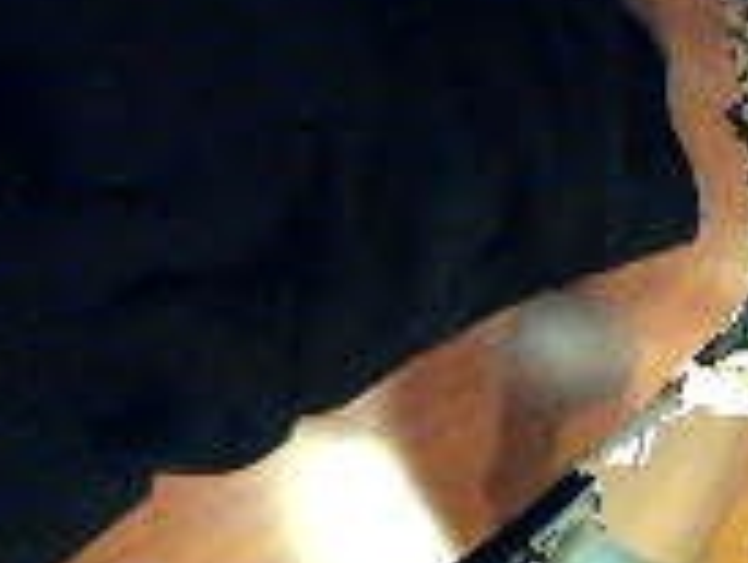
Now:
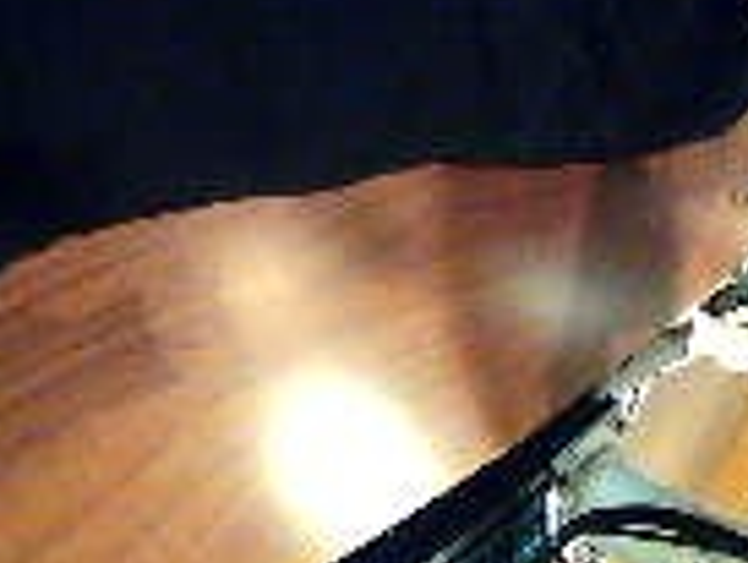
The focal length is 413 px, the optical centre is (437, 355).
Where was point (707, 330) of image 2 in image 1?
[700, 381]
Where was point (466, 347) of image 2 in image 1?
[425, 486]
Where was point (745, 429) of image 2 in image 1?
out of view
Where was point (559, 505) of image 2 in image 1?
out of view
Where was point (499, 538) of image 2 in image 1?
out of view
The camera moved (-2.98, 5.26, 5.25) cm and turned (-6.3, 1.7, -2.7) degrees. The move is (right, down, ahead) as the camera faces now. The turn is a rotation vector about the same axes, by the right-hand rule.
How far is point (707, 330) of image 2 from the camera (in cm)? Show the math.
In image 1: (700, 381)
Lens distortion: too large to triangulate
Depth ~ 88.7 cm
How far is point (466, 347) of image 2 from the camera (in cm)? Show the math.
In image 1: (425, 486)
Lens distortion: small
Without the rotation = (425, 486) rotated by (6.3, -1.7, 2.7) degrees = (408, 437)
Disparity in y = 437 - 347 = 90 px
Pixels from centre = 437 - 355 = 82 px
Depth = (focal length * move down - pixels from centre * move ahead) / disparity = (413 * 5.26 - 82 * 5.25) / 90 = (2172.38 - 430.5) / 90 = 1741.88 / 90 = 19.4 cm
